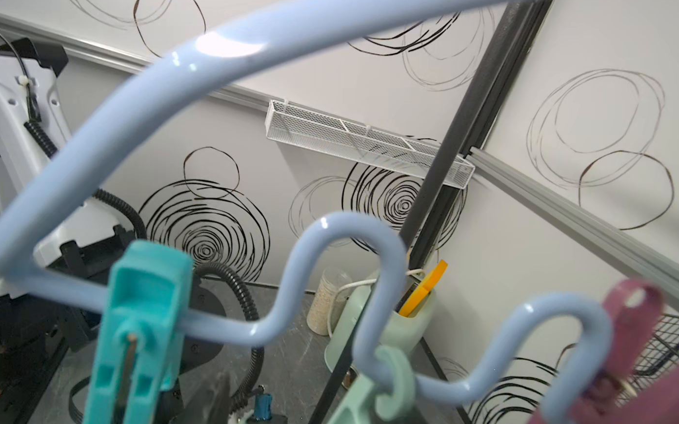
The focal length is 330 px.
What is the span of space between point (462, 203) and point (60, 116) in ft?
2.62

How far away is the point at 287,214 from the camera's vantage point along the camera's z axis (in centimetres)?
78.1

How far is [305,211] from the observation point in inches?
31.12

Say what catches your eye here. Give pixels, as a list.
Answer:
- teal peg (133, 346)

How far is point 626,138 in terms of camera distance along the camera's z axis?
0.55 metres

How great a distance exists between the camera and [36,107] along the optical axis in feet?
0.85

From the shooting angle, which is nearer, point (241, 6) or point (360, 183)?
point (241, 6)

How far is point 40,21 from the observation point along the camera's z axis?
0.48 metres

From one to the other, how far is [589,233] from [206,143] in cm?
68.2

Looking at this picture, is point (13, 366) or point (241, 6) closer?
point (13, 366)

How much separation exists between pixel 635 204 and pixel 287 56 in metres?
0.64

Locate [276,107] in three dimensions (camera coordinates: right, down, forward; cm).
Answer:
(-12.7, -19.3, 62.6)

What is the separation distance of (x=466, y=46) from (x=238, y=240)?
649mm

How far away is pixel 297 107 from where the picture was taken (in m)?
0.65

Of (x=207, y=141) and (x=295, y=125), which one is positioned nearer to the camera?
(x=295, y=125)

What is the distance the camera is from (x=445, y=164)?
0.31m

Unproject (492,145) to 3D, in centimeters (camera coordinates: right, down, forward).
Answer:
(34.0, -14.4, 78.4)

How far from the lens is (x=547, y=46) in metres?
0.69
